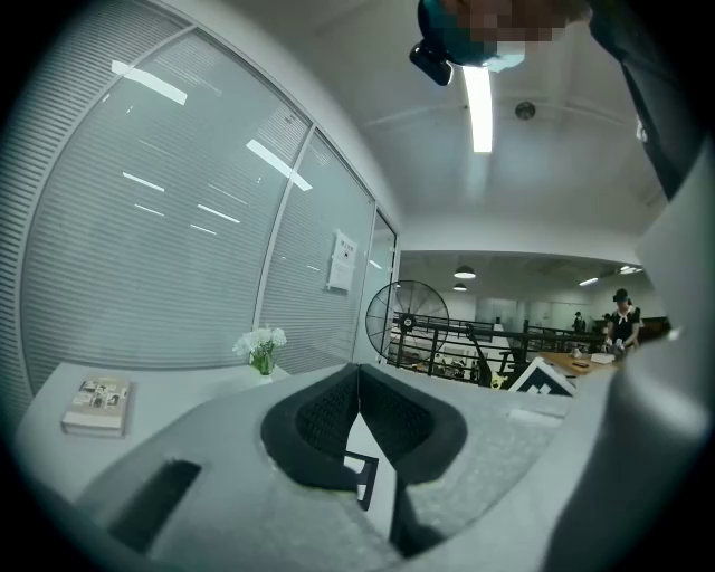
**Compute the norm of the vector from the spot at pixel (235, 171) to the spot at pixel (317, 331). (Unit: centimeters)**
111.6

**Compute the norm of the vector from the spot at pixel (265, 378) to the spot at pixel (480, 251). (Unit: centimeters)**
282.9

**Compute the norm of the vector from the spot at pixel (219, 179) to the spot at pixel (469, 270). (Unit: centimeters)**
444.7

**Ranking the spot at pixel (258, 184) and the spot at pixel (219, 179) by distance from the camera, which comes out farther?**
spot at pixel (258, 184)

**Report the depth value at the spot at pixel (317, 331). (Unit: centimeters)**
121.3

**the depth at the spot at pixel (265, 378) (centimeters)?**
47.4

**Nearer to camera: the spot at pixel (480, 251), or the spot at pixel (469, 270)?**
spot at pixel (480, 251)

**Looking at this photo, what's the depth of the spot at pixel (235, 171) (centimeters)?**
60.9

